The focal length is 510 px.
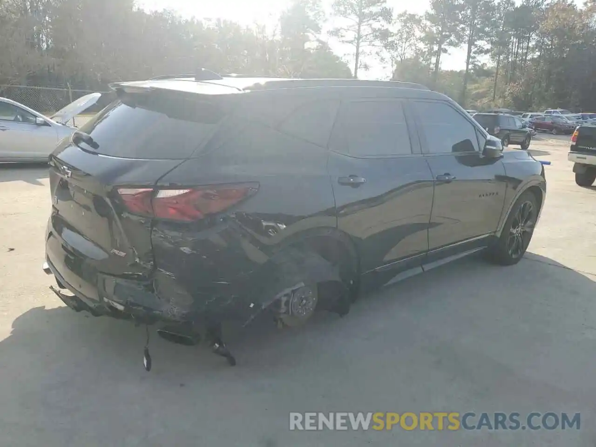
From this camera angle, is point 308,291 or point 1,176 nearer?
point 308,291

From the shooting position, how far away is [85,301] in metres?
3.10

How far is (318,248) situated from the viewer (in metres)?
3.48

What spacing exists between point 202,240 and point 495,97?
224 feet

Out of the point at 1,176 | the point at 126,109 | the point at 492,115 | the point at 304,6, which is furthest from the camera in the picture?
the point at 304,6

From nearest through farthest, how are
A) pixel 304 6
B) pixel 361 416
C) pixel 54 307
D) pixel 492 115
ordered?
pixel 361 416
pixel 54 307
pixel 492 115
pixel 304 6

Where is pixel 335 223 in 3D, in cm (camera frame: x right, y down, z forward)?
(25, 0, 338)

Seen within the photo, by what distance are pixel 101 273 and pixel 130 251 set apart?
0.28 m

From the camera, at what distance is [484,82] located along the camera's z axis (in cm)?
6756

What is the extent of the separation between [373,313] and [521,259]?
8.08 feet

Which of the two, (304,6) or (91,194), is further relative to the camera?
(304,6)

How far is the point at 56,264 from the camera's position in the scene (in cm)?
337

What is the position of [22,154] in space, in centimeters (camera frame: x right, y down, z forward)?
(-555, -138, 1027)

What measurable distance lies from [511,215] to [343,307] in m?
2.55

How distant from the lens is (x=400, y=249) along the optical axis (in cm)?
403

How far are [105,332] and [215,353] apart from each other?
0.96 m

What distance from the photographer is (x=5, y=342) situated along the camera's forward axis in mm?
3424

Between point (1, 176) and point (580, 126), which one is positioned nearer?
point (1, 176)

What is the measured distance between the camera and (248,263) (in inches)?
115

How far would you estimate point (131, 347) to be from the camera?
11.3 ft

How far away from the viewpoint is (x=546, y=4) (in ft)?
187

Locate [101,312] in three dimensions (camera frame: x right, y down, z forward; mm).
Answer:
(-1180, 535, 3062)

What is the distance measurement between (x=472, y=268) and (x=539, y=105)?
5901cm
